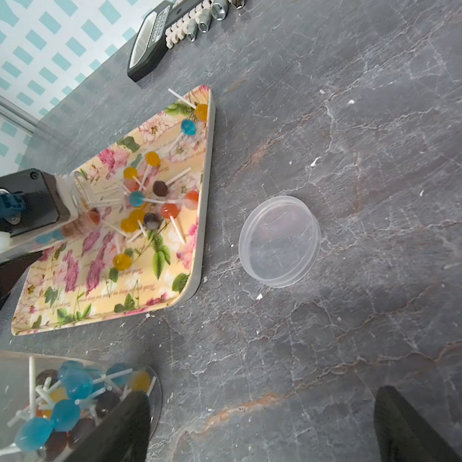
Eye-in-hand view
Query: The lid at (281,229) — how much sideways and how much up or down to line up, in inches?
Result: Go 0.5 inches to the right and 0.4 inches up.
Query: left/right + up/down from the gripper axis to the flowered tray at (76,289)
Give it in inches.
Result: The alignment correction needed for the flowered tray at (76,289) in the gripper frame is 7.9 inches to the left and 3.6 inches down.
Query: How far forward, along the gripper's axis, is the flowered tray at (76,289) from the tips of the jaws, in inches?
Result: 7.9 inches ahead.
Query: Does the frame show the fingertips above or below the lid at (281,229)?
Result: The fingertips appear below the lid at (281,229) in the frame.
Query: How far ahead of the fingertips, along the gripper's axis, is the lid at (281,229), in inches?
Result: It's 4.6 inches.
